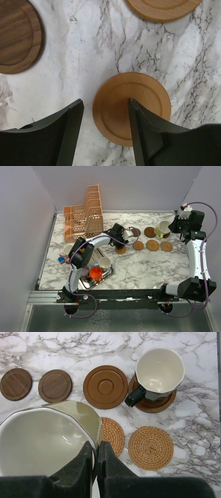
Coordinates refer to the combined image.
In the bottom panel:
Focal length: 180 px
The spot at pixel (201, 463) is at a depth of 382 millimetres.
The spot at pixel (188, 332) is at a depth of 448 millimetres.
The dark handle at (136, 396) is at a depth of 313 millimetres.
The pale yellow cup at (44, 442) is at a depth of 173 millimetres.
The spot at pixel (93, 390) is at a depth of 430 millimetres.
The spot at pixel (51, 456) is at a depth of 174 millimetres.
